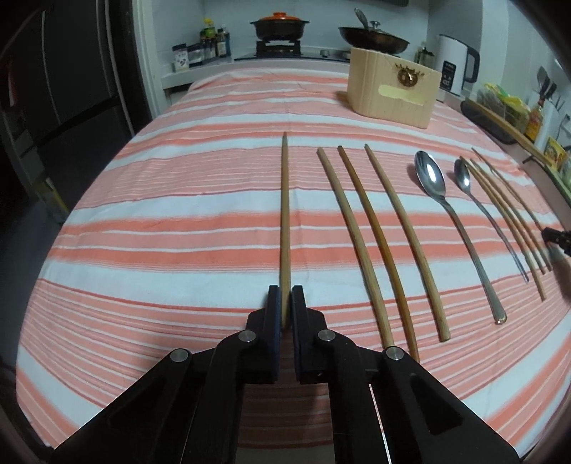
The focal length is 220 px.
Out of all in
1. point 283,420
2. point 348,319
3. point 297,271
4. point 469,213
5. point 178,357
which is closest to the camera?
point 178,357

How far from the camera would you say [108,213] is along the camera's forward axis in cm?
18.0

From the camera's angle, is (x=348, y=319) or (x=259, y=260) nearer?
(x=348, y=319)

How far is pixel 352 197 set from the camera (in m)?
0.19

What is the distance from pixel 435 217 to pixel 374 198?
6.6cm

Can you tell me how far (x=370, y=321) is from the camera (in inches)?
4.65

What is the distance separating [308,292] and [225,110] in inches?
13.84

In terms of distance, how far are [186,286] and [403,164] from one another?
26.1cm

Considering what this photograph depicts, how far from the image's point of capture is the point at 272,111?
32.2 cm

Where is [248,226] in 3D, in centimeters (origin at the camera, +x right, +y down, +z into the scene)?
(-2.7, -0.8, 16.6)

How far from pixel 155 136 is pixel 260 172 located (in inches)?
8.82

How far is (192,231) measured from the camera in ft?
0.54

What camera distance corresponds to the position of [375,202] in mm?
184

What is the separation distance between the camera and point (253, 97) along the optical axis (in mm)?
383

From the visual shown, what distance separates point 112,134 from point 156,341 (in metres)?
0.92

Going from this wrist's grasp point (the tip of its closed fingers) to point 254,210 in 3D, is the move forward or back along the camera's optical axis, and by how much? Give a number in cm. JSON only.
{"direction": "forward", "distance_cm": 4.7}

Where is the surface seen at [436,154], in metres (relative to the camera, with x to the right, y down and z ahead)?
(0.230, -0.123, 0.257)

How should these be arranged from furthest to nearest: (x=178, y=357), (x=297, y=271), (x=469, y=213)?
(x=469, y=213)
(x=297, y=271)
(x=178, y=357)

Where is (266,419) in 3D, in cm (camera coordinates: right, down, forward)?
(-0.9, 9.4, 8.4)

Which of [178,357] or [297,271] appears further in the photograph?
[297,271]

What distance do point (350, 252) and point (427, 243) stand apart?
2.83 inches

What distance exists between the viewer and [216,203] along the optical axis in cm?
18.3

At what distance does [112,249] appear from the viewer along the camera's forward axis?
5.92 inches

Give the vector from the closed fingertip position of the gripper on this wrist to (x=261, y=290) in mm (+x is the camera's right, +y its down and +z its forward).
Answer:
(-13, -1, 2)

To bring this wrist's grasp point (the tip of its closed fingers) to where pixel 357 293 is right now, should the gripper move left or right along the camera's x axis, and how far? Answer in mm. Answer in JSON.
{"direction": "right", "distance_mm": 47}

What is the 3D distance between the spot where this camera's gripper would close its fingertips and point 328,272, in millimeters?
33
